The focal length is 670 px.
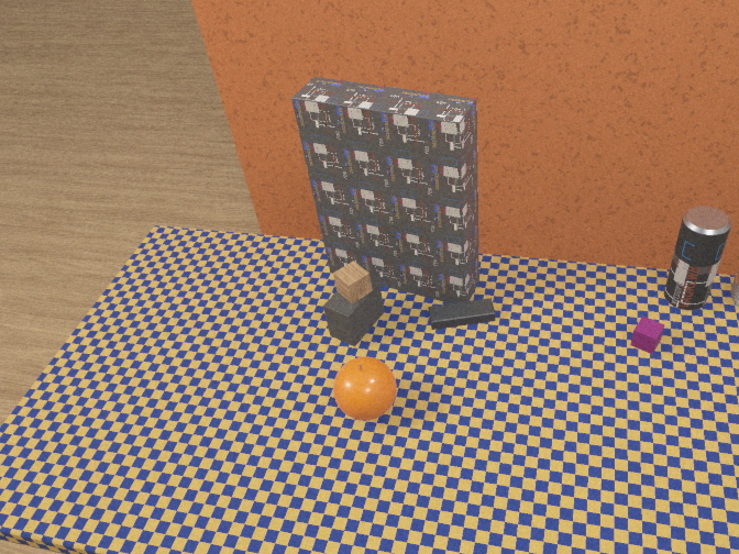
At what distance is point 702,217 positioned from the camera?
2.522 ft

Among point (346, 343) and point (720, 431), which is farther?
point (346, 343)

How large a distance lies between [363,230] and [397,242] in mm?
49

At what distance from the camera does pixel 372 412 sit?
2.455ft

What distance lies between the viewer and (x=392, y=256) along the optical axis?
892 mm

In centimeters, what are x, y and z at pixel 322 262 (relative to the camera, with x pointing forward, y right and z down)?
(99.7, -6.9, -2.2)

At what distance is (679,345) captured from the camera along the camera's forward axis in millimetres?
803

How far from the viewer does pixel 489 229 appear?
1348 mm

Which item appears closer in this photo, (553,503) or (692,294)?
(553,503)

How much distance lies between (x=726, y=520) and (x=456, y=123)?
48.2 cm

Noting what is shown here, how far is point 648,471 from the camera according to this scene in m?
0.691

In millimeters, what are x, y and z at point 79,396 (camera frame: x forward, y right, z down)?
(866, -368, 151)

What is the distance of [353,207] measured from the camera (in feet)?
2.827

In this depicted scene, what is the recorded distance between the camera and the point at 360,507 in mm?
705

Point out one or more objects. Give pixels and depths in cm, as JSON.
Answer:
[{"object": "cube", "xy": [647, 334], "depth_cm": 78.7}, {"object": "can", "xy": [696, 257], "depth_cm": 77.8}, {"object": "block", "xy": [353, 316], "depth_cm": 83.8}]

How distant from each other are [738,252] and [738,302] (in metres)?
0.465

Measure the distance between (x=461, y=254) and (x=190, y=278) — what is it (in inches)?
16.52

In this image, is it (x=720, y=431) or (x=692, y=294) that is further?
(x=692, y=294)
